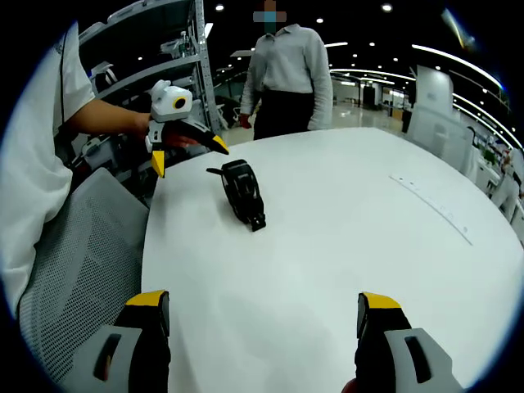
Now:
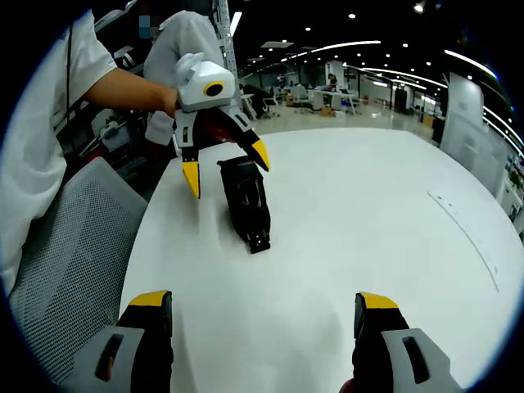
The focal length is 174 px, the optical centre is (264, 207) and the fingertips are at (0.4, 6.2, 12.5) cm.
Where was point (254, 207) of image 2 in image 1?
[251, 196]
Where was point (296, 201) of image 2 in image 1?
[280, 193]
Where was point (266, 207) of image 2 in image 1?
[259, 196]
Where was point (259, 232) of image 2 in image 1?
[256, 215]
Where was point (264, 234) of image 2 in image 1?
[260, 216]
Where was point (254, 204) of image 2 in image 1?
[251, 193]
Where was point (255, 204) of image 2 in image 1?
[252, 193]
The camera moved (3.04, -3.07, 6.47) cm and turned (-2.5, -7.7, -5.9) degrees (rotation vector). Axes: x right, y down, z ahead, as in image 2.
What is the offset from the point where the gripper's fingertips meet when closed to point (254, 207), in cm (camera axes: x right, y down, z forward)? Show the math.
In image 1: (251, 196)
Lens distortion: small
Corrected for the turn = (251, 196) rotated by (2.5, 7.7, 5.9) degrees = (276, 188)
Disparity in x = 276 - 254 = 22 px
Pixels from centre = 276 - 264 = 12 px
Depth = (focal length * move right - pixels from centre * move ahead) / disparity = (174 * 3.04 - 12 * 6.47) / 22 = (528.96 - 77.64) / 22 = 451.32 / 22 = 20.5 cm
Right of the camera = (x - centre x) * depth / focal length = (254 - 264) * 20.5 / 174 = -1.2 cm
Down from the camera = (y - centre y) * depth / focal length = (207 - 207) * 20.5 / 174 = 0.0 cm
From the fingertips = (right, down, depth) - fingertips = (-1.2, 0.0, 20.5) - (0.4, 6.2, 12.5) = (-1.6, -6.2, 8.0) cm
Between the fingers? no
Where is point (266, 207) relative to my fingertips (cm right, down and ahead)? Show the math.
In image 1: (259, 196)
Lens distortion: small
Corrected for the turn = (259, 196) rotated by (2.5, 7.7, 5.9) degrees = (284, 189)
Disparity in x = 284 - 266 = 18 px
Pixels from centre = 284 - 264 = 20 px
Depth = (focal length * move right - pixels from centre * move ahead) / disparity = (174 * 3.04 - 20 * 6.47) / 18 = (528.96 - 129.4) / 18 = 399.56 / 18 = 22.2 cm
Right of the camera = (x - centre x) * depth / focal length = (266 - 264) * 22.2 / 174 = 0.3 cm
Down from the camera = (y - centre y) * depth / focal length = (207 - 207) * 22.2 / 174 = 0.0 cm
From the fingertips = (right, down, depth) - fingertips = (0.3, 0.0, 22.2) - (0.4, 6.2, 12.5) = (-0.1, -6.2, 9.7) cm
Between the fingers? no
